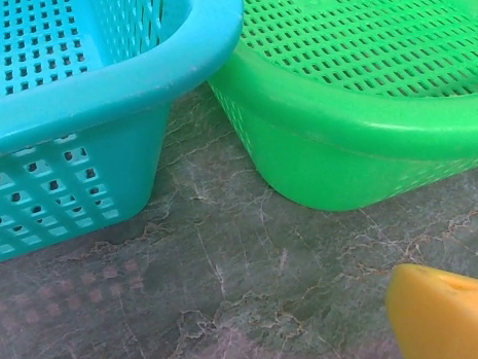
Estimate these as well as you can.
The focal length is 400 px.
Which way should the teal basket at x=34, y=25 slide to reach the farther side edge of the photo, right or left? right
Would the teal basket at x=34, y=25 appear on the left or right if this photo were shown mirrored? right
